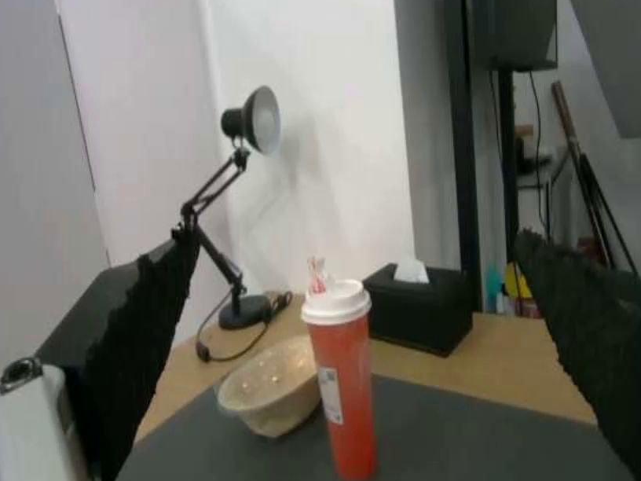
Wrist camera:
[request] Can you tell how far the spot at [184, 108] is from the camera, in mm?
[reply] It's 1287 mm away.
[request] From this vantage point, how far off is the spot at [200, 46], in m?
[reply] About 1.285 m.
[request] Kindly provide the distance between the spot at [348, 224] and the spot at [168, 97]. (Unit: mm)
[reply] Estimated: 695 mm.
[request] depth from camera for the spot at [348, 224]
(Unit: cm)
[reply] 104.4 cm from the camera.
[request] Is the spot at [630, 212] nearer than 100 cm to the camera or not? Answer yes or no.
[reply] no
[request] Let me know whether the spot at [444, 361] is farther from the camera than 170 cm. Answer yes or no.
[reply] no
